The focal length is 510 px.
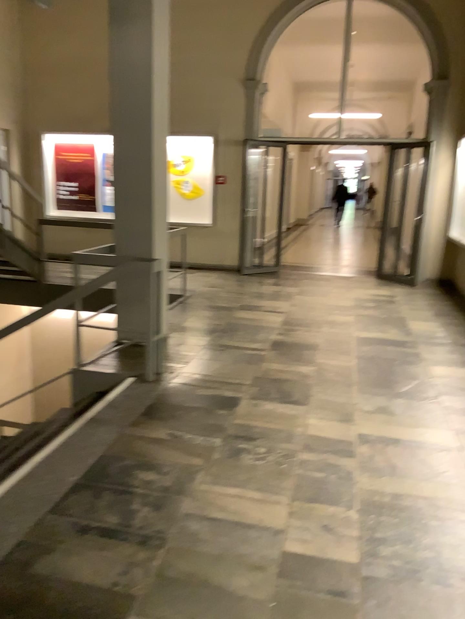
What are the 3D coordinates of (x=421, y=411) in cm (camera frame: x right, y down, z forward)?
(127, 70, 347)

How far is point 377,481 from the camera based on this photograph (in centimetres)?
262

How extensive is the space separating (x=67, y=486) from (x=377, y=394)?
224 cm

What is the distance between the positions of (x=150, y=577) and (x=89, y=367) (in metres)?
2.29

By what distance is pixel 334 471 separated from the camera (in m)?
2.69

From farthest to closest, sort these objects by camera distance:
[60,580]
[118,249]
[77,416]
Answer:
[118,249]
[77,416]
[60,580]

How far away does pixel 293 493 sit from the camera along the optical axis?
8.16 ft

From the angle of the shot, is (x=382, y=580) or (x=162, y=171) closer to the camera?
(x=382, y=580)

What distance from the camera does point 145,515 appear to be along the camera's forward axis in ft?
7.48

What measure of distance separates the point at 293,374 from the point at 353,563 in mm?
2074

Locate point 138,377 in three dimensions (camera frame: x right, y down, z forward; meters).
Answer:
(-0.70, 0.51, 3.79)

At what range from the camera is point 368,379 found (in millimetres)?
3994

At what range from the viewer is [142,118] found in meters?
4.29

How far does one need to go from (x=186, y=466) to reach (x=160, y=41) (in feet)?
10.9

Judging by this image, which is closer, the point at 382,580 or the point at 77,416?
the point at 382,580

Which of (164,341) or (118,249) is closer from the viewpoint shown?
(118,249)

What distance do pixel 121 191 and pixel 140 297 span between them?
1.08 m

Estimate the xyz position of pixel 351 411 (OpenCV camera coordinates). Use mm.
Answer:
(785, 691, 3434)

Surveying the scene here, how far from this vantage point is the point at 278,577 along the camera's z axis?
1947 millimetres

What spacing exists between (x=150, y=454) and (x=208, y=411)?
65cm

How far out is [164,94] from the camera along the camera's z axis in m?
4.34

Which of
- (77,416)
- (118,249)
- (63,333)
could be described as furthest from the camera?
(118,249)

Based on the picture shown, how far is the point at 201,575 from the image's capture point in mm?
1941
